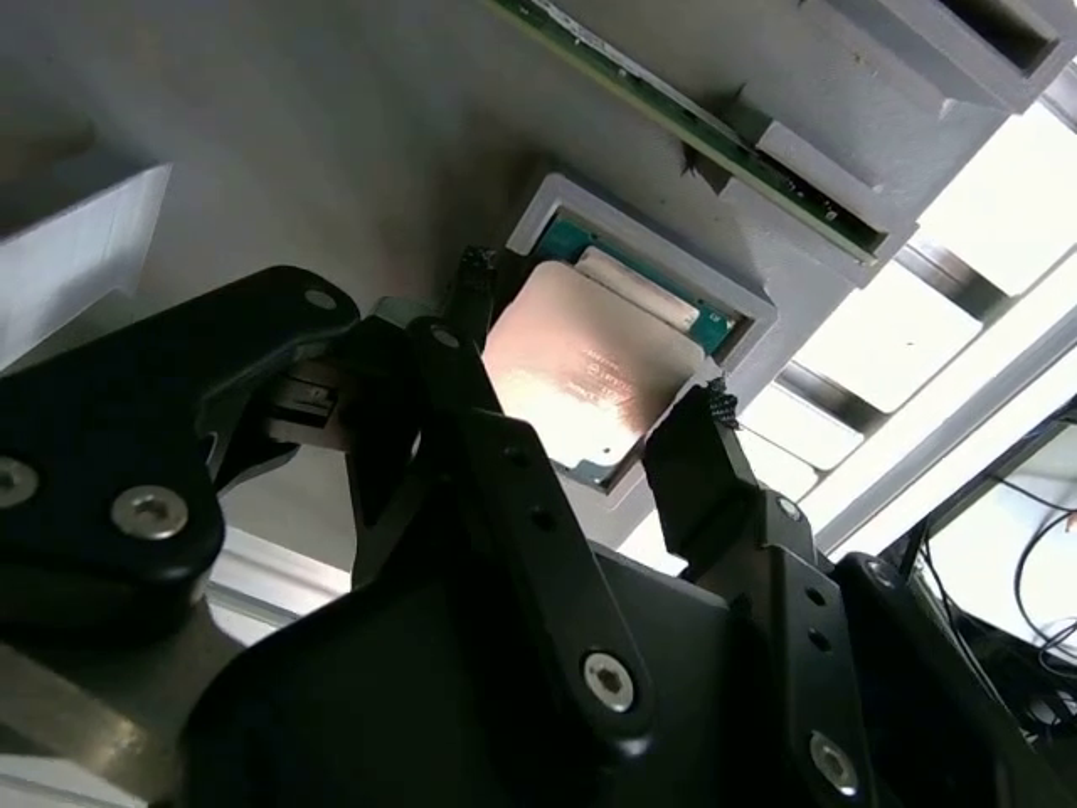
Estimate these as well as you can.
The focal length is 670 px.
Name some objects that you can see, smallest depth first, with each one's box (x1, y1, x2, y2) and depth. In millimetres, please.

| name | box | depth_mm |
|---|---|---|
| green circuit board | [488, 0, 887, 264] | 113 |
| green circuit board | [532, 215, 735, 355] | 132 |

